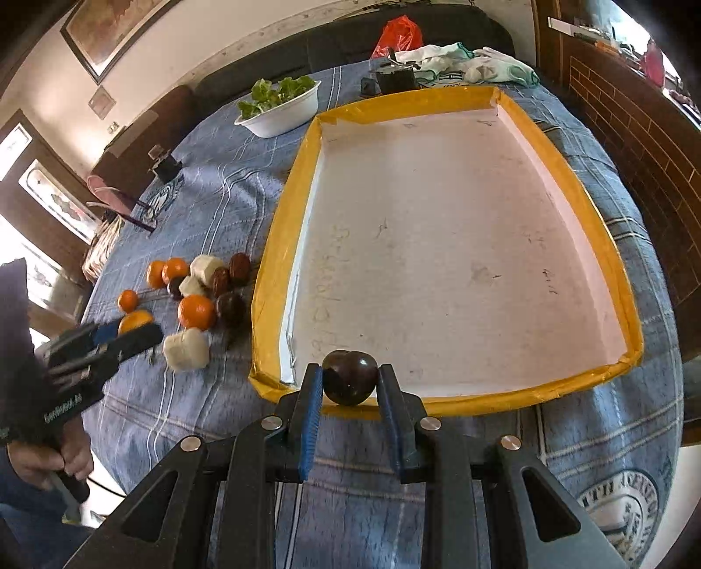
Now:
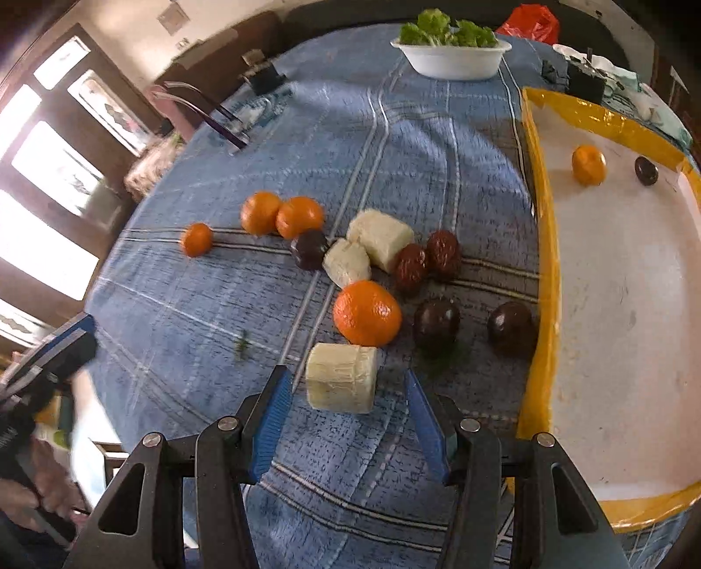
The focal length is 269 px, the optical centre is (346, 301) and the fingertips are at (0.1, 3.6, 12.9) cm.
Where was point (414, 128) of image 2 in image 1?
[240, 189]
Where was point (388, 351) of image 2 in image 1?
[213, 333]
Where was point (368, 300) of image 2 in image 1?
[190, 303]
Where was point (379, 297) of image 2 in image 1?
[195, 301]
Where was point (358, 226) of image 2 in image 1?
[193, 266]
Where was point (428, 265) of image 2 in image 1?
[228, 277]
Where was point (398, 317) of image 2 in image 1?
[210, 310]
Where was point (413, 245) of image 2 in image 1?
[220, 267]
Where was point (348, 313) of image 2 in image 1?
[183, 313]
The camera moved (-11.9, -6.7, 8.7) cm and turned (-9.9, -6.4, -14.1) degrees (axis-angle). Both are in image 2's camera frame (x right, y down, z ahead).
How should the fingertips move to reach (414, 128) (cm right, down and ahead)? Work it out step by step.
In image 1: (240, 189)
Lens distortion: too large to triangulate
Depth ≈ 19.9 cm
Right of the camera ≈ 6.0 cm
Down from the camera ≈ -15.5 cm
Offset = (right, down, depth) − fingertips = (6.0, -15.5, 19.9) − (0.1, 3.6, 12.9) = (5.9, -19.1, 7.0) cm
Between the fingers? no
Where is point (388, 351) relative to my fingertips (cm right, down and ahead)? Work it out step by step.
In image 1: (213, 333)
Lens distortion: too large to triangulate
Depth ≈ 15.1 cm
Right of the camera = (x − centre x) × depth ÷ focal length = (388 − 346) × 15.1 ÷ 269 = 2.4 cm
Down from the camera = (y − centre y) × depth ÷ focal length = (351 − 301) × 15.1 ÷ 269 = 2.8 cm
Offset = (right, down, depth) − fingertips = (2.4, 2.8, 15.1) − (0.1, 3.6, 12.9) = (2.3, -0.8, 2.2) cm
Between the fingers? no
